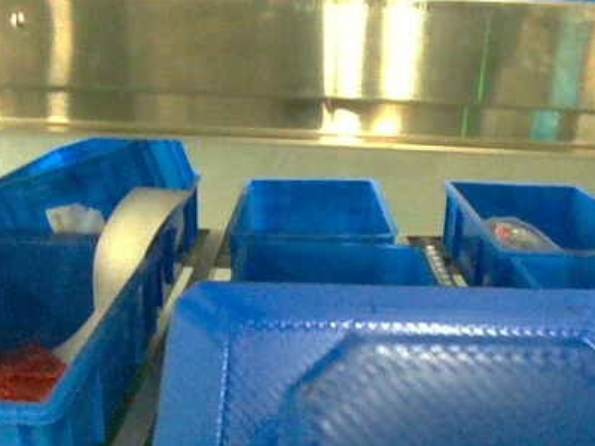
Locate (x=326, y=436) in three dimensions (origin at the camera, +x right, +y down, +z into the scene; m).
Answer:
(0.003, 0.024, 0.065)

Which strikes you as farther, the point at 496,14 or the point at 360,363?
the point at 496,14

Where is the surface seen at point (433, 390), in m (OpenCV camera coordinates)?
(0.016, 0.020, 0.070)

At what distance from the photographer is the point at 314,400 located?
0.068 meters

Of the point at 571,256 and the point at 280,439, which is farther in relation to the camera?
the point at 571,256

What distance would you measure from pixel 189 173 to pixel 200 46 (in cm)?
100.1

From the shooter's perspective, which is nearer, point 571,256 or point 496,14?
point 496,14

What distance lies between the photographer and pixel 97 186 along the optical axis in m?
1.056

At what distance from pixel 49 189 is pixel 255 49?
2.573ft

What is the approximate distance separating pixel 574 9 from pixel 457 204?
0.962 meters

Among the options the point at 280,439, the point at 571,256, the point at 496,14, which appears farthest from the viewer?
the point at 571,256

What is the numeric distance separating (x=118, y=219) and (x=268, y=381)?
3.242ft

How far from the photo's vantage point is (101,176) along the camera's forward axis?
1.050 m

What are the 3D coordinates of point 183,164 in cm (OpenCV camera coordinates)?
(-25.1, -12.8, 135.0)

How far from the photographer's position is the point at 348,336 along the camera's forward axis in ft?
0.245

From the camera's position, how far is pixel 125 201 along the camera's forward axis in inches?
40.75

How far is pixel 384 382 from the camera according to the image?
70mm

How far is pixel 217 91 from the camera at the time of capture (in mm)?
394

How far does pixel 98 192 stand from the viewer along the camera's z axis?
1.060 meters

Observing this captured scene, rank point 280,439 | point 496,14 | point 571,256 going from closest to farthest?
point 280,439, point 496,14, point 571,256

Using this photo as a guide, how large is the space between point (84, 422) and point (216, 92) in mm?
484

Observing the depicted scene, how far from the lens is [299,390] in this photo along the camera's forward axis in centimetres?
6.9

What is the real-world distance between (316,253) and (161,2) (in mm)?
721
